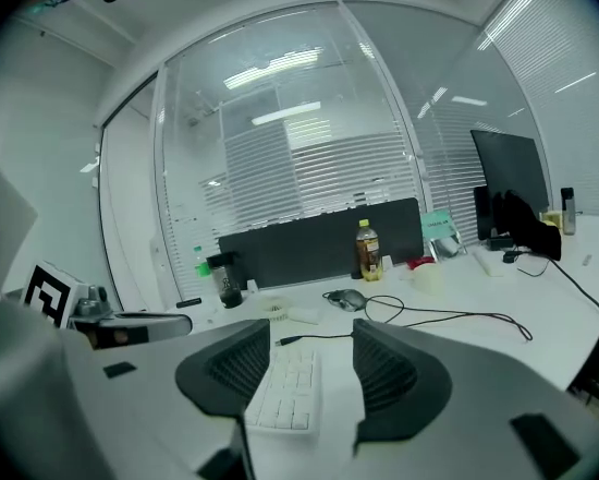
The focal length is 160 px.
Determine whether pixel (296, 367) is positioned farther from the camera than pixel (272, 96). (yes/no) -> No.
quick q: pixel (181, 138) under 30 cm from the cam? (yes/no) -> No.
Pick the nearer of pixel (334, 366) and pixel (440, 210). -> pixel (334, 366)
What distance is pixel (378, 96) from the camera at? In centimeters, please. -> 55.4
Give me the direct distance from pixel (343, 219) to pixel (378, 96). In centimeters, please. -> 60.5
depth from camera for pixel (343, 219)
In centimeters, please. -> 56.8
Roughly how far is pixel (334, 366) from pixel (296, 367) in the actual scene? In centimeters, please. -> 6.3
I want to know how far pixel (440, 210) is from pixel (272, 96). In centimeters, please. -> 89.5
